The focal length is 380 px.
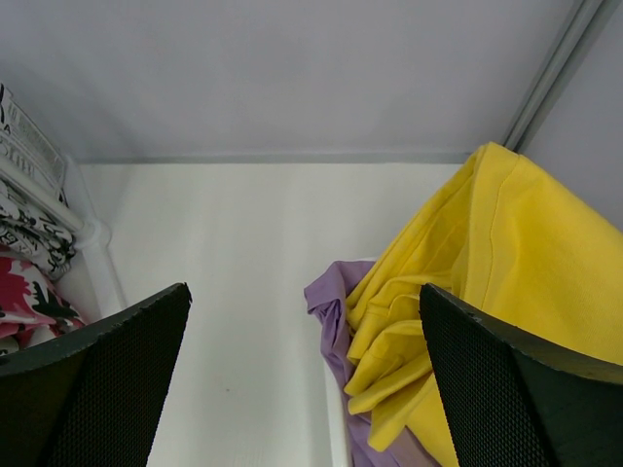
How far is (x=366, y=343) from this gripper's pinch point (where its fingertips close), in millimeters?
201

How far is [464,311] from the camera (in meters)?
0.109

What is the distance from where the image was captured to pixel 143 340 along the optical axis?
0.108 meters

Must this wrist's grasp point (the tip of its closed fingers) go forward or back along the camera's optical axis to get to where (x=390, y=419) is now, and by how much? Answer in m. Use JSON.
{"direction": "forward", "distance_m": 0.114}

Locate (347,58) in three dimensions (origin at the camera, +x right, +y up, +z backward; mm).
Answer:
(48, 241, -513)

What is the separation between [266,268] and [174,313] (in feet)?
1.449

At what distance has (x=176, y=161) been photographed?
689 millimetres

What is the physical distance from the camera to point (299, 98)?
1.890 feet

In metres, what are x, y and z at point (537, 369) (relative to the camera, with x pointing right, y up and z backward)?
(0.044, -0.026, -0.073)

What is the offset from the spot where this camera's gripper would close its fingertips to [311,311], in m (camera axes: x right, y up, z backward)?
(0.003, -0.044, -0.176)

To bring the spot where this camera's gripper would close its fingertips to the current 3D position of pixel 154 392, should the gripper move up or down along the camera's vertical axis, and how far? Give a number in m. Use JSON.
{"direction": "down", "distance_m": 0.028}

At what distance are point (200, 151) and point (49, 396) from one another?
26.11 inches

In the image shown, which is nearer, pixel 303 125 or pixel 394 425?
pixel 394 425

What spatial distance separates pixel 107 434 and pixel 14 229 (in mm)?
515

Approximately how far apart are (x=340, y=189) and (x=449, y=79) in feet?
0.748

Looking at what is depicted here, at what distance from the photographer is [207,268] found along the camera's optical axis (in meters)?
0.581

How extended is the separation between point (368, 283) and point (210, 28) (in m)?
0.381

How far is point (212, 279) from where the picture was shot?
0.570 meters

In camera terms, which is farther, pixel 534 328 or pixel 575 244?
pixel 534 328

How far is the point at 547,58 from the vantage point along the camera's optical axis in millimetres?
494

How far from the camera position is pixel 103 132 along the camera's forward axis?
65.6 centimetres

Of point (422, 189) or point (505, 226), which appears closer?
point (505, 226)

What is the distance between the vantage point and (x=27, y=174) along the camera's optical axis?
1.569 ft

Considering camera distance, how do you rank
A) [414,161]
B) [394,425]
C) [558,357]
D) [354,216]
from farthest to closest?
[414,161]
[354,216]
[394,425]
[558,357]

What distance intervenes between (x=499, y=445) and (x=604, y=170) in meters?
0.462

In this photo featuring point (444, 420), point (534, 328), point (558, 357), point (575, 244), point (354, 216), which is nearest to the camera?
point (558, 357)

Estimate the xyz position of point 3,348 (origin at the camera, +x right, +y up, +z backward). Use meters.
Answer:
(-0.408, -0.148, -0.499)
